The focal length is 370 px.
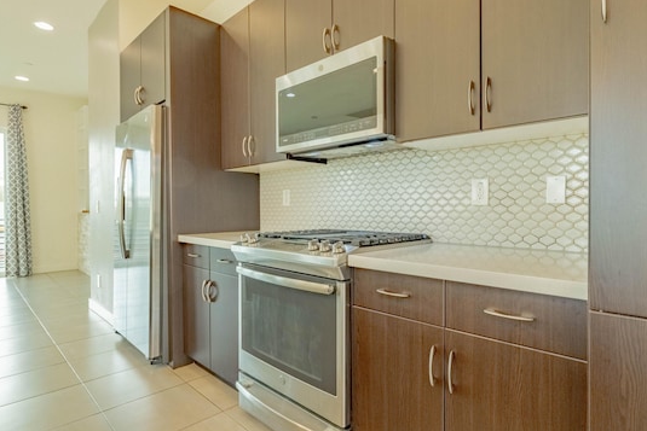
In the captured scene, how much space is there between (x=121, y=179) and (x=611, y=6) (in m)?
2.87

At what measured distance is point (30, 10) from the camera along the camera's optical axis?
12.1ft

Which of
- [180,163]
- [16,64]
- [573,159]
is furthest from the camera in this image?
[16,64]

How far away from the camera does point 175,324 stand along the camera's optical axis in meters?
2.52

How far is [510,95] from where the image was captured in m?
1.24

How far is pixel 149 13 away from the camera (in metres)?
3.43

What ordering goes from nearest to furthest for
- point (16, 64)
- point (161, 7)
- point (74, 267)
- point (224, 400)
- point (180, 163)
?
point (224, 400), point (180, 163), point (161, 7), point (16, 64), point (74, 267)

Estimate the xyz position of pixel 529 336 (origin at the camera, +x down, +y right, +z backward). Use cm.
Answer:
(32, 55, -96)

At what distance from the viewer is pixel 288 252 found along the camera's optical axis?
1.57 m

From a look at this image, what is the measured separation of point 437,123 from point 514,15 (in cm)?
43

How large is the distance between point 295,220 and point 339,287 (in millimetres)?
1270

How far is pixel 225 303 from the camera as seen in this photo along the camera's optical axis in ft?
7.11

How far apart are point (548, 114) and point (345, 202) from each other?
50.0 inches

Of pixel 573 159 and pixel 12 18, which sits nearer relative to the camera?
pixel 573 159

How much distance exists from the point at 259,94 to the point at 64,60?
4.10m

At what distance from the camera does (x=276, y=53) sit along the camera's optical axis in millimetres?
2166

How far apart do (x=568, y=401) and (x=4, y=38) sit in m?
5.83

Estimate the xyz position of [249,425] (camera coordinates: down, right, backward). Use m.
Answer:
(1.03, -0.36, -1.83)

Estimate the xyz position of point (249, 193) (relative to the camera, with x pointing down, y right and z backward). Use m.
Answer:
(-0.17, -0.57, -2.93)

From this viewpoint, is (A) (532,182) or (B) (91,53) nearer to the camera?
(A) (532,182)

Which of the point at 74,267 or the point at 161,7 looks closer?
the point at 161,7

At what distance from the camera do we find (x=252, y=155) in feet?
7.90

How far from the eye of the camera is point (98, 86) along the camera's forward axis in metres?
3.76
